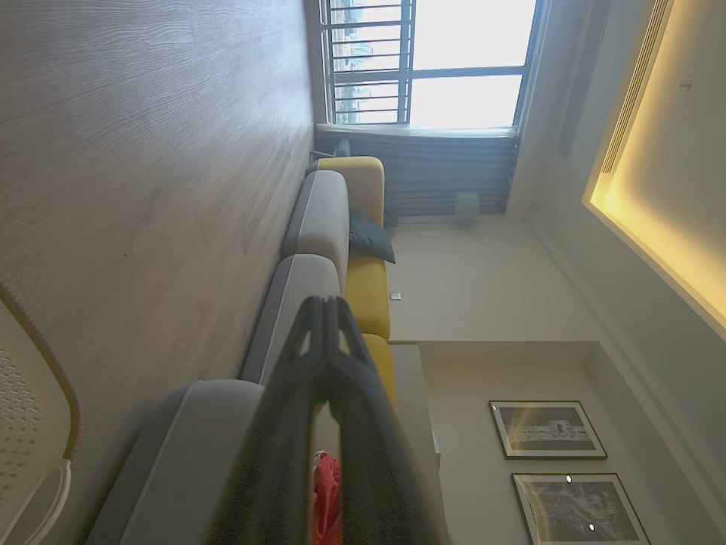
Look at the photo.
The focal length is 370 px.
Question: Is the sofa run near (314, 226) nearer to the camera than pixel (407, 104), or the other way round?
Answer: The sofa run near (314, 226)

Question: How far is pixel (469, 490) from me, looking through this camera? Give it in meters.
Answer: 2.17 meters

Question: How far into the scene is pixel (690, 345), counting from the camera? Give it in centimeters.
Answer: 233 centimeters

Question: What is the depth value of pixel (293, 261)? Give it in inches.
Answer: 75 inches

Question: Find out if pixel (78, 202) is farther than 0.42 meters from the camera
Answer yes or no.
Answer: Yes

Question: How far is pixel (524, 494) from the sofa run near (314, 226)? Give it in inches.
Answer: 77 inches

